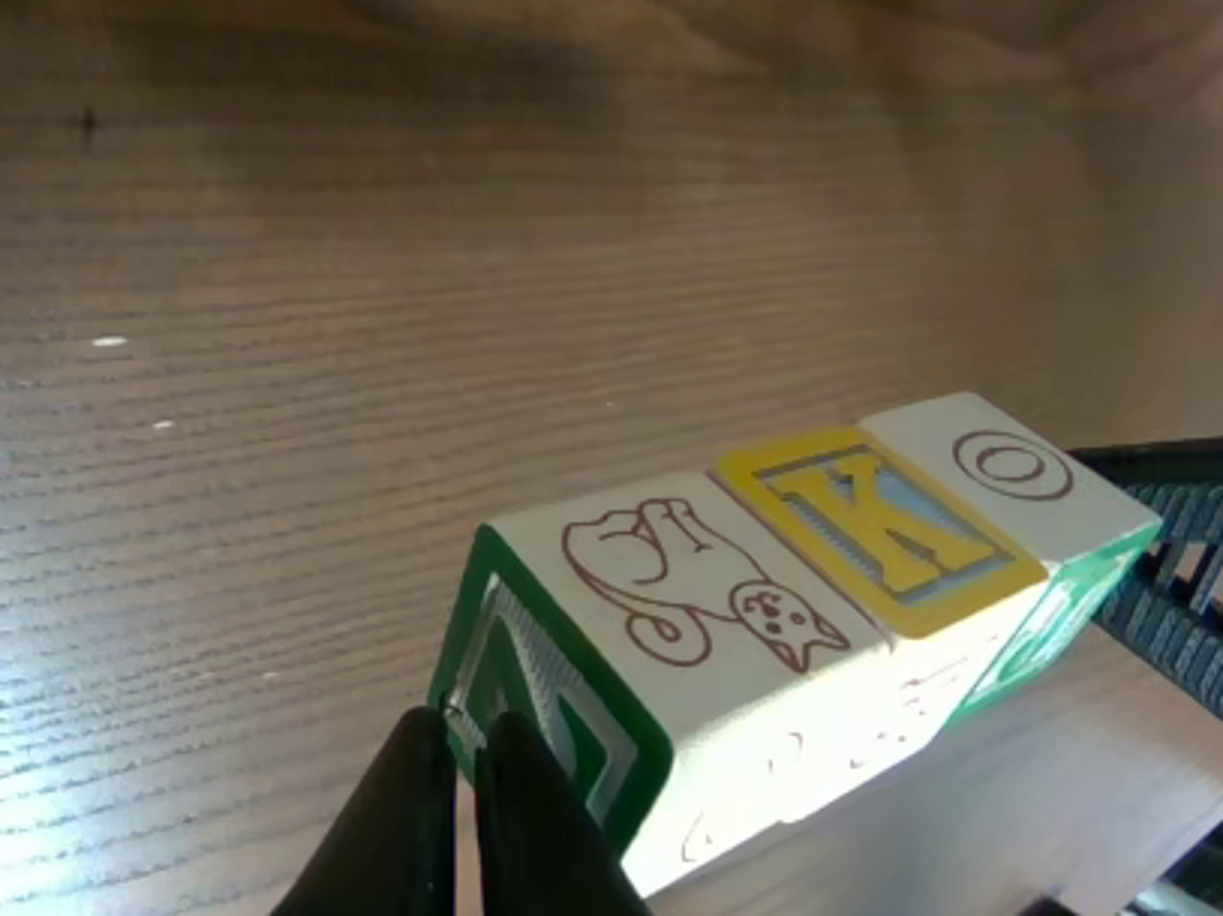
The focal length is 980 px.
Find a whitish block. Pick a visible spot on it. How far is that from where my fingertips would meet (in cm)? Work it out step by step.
Where the fingertips would meet: at (460, 762), depth ≈ 9.5 cm
Whitish block: at (653, 629), depth ≈ 8.9 cm
Forward = object depth - fingertip depth = 8.9 - 9.5 = -0.6 cm
Right of the fingertips ≈ 1.8 cm
Down from the fingertips ≈ -1.4 cm
Total distance = √(forward² + right² + down²) = √((-0.6)² + 1.8² + (-1.4)²) = 2.4 cm
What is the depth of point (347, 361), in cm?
19.1
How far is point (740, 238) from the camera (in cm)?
24.7
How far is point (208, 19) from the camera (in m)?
0.161
